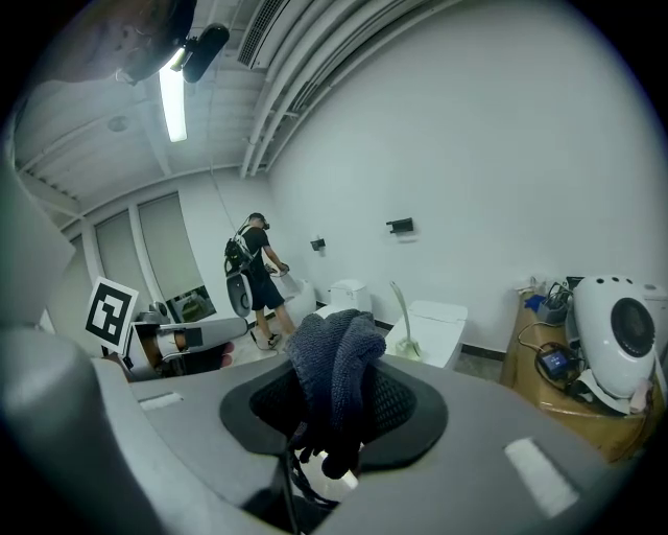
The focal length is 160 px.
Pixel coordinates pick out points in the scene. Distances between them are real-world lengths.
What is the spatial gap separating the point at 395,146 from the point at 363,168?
330 millimetres

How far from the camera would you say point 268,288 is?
5.576ft

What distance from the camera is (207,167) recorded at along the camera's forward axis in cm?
180.1

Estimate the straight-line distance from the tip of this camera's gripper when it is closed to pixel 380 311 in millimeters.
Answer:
1694

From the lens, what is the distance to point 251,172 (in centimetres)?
225.7

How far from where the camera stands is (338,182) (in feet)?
4.77

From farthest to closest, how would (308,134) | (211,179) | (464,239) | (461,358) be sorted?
(211,179) → (308,134) → (461,358) → (464,239)

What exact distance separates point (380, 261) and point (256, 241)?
127.7 centimetres

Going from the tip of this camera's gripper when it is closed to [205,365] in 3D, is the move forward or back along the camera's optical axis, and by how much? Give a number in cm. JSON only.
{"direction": "forward", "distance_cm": 4.3}

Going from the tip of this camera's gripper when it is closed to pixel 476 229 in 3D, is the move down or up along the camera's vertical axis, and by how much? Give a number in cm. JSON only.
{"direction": "up", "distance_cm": 32.2}

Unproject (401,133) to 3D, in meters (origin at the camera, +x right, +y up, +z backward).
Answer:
(0.477, 0.991, -0.846)

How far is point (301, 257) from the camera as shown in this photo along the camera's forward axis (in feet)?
8.63

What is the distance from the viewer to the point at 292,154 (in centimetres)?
181.5

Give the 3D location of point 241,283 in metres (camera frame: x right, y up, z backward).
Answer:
(-0.999, -0.119, -1.550)

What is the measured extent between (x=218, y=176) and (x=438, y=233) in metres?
3.19

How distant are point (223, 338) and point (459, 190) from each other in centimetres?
122.9

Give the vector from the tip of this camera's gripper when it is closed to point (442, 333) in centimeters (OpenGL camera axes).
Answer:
(61.6, -29.2, -64.4)

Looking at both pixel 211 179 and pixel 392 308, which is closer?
pixel 392 308

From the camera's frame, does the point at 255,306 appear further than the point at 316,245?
No

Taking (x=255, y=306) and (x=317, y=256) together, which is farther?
(x=317, y=256)

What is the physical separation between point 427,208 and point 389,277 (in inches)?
27.23

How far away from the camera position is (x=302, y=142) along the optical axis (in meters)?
1.60

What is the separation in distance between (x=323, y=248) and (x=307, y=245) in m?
0.39

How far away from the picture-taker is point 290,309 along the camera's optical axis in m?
2.07

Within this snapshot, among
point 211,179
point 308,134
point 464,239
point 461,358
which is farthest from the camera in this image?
point 211,179

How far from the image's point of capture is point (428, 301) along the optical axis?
3.560ft

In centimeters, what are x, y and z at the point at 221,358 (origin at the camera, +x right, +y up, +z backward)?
(-15.2, -11.7, -17.0)
